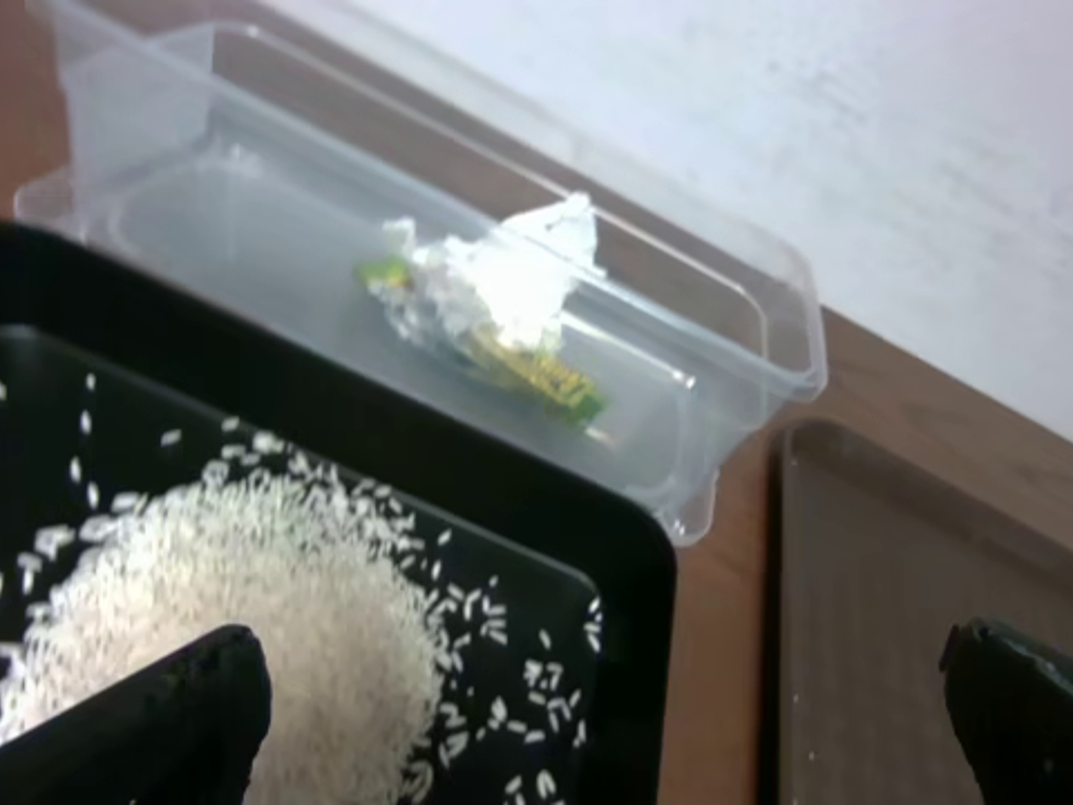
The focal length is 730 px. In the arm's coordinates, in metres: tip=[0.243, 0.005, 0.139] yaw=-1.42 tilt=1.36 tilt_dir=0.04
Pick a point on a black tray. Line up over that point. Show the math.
Black tray: pixel (7, 305)
Where the gripper would land: below the picture
Error right in the picture: about -0.165 m
Error up in the picture: about 0.164 m
Picture right, in the arm's axes = (cos(yaw), sin(yaw)) = (cos(-1.42), sin(-1.42)) = (0.150, -0.989)
Picture up, in the arm's axes = (-sin(yaw), cos(yaw)) = (0.989, 0.150)
Move = error right * picture right + error up * picture up = -0.165 * (0.150, -0.989) + 0.164 * (0.989, 0.150) = (0.137, 0.188) m
New position = tip + move = (0.243, 0.005) + (0.137, 0.188) = (0.380, 0.193) m
Distance to move = sqrt(0.137^2 + 0.188^2) = 0.233 m
Lined up before moving (within 0.02 m)? 0.233 >= 0.02, so no
